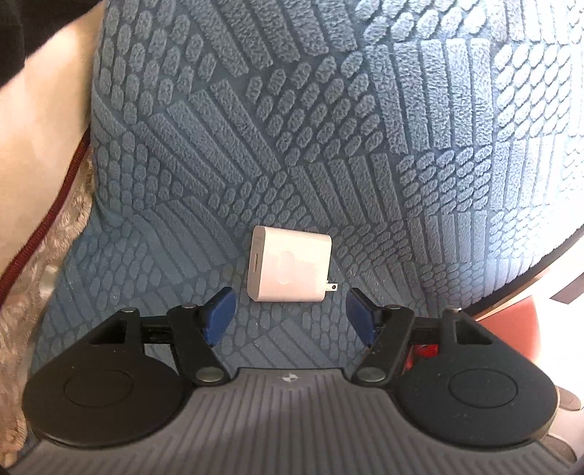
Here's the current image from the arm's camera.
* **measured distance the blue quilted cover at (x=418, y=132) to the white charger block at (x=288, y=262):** 115 mm
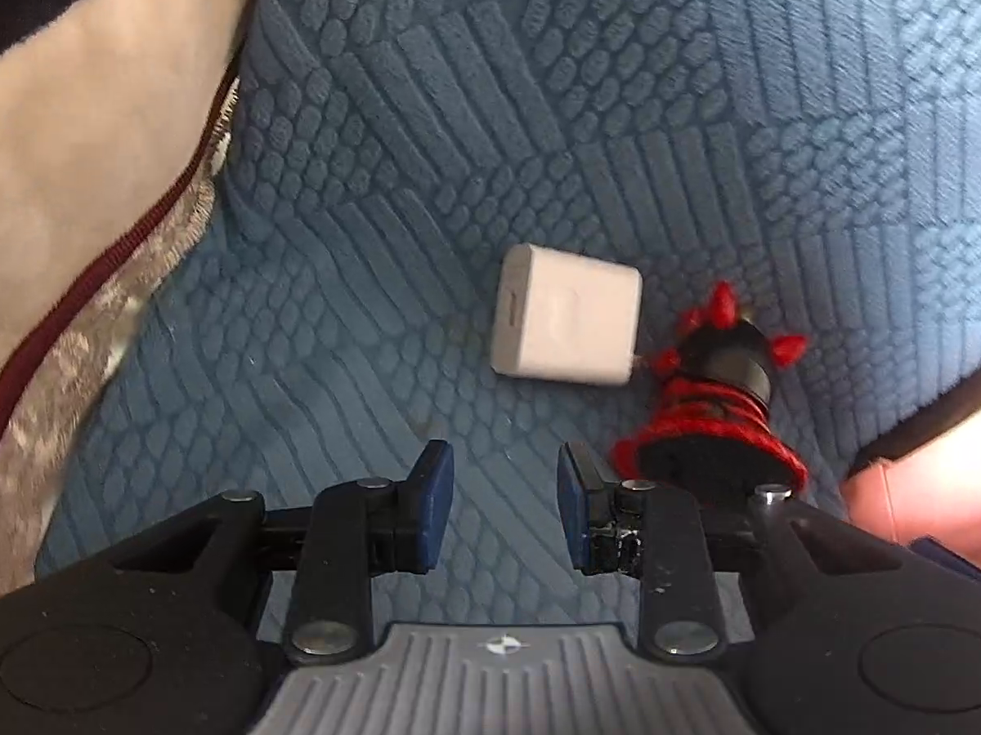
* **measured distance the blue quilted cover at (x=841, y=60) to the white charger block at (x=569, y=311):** 139 mm
